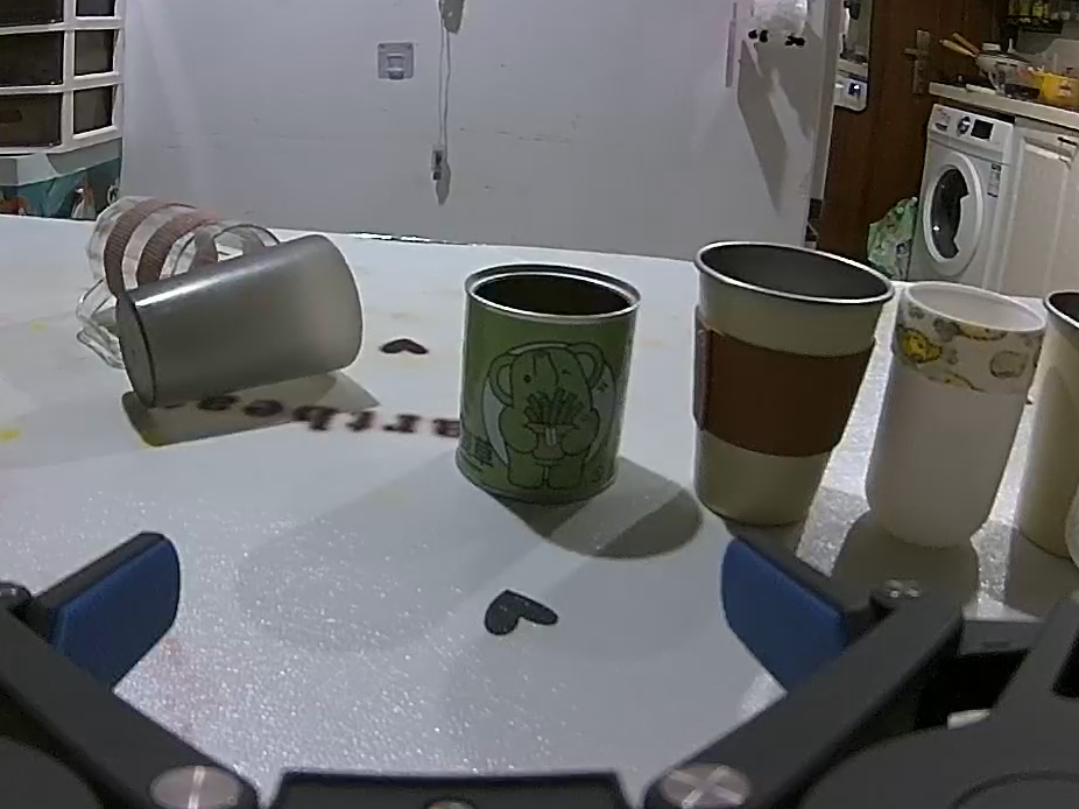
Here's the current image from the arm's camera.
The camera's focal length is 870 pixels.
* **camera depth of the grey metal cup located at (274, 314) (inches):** 16.3
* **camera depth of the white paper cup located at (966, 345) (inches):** 10.9
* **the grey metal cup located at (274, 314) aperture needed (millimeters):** 63
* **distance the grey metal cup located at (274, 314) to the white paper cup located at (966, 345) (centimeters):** 30.7
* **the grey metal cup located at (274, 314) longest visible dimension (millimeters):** 121
